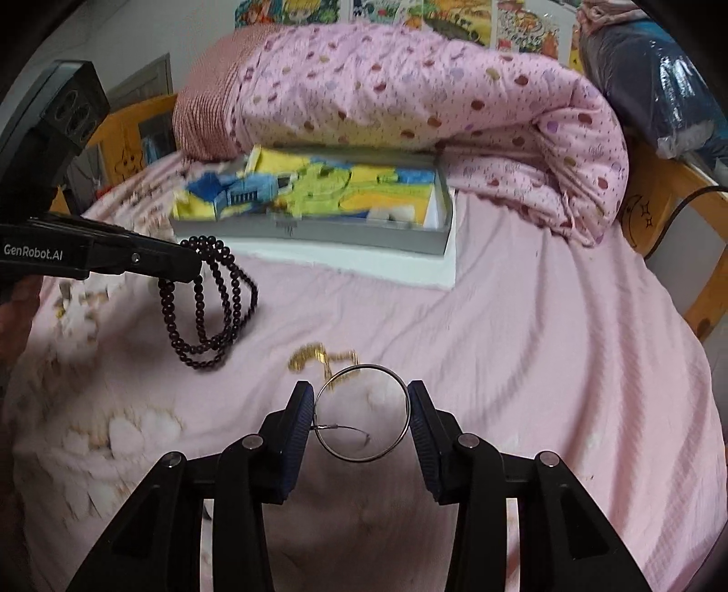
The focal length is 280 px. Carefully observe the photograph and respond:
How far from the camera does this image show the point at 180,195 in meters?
0.300

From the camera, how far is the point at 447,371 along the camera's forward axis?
179 mm

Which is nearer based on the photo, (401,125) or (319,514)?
(319,514)

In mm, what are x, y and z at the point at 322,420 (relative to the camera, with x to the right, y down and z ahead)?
(-22, 62, 159)

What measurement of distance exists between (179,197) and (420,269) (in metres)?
0.325

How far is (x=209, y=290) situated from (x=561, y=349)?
0.310 meters

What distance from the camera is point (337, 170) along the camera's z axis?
1.372ft

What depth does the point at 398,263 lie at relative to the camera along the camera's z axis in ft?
0.868

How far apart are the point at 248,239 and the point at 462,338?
24.8cm

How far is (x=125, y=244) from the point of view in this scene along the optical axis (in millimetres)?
96

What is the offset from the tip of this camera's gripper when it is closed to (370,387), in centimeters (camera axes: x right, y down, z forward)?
(0.6, 0.8, 4.6)

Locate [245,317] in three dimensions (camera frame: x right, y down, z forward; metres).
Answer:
(-0.091, 0.000, 0.210)

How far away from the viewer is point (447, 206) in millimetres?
294

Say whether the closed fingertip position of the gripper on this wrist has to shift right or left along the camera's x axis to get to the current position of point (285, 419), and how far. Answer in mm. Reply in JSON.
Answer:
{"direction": "left", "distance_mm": 27}

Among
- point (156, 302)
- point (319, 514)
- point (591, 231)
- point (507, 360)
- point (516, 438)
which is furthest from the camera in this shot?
point (591, 231)

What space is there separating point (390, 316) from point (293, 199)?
0.241 m

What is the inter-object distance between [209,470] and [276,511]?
0.076 m

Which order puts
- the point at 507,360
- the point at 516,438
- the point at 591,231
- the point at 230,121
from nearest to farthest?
the point at 516,438, the point at 507,360, the point at 591,231, the point at 230,121

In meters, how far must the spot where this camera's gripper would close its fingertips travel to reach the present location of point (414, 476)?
0.059

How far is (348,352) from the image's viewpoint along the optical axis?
0.194 meters

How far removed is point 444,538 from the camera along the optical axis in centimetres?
10.6

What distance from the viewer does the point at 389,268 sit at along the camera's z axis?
26.0 centimetres

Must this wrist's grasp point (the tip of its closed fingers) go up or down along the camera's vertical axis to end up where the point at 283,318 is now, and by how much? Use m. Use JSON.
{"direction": "up", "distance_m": 0.036}

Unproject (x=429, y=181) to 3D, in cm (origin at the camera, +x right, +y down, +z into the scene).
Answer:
(10.9, -21.1, 38.8)

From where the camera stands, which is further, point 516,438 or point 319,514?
point 516,438

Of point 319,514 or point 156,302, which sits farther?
point 156,302

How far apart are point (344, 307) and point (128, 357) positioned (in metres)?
0.199
